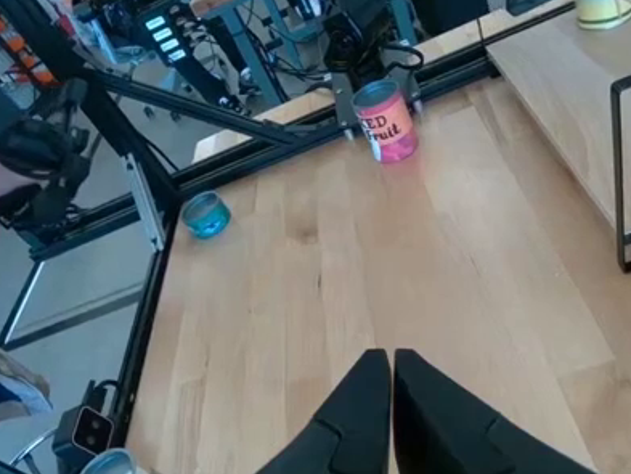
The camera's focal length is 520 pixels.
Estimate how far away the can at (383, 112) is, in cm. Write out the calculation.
True size ≈ 10.4 cm
Endpoints: (371, 82), (401, 159)
Apparent size = sqrt((401 - 371)^2 + (159 - 82)^2) = 83 px
Distance = focal length * true size / apparent size = 520 * 10.4 / 83 = 65.2 cm
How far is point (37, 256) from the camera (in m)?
0.88
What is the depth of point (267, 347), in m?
0.55
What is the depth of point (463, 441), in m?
0.07
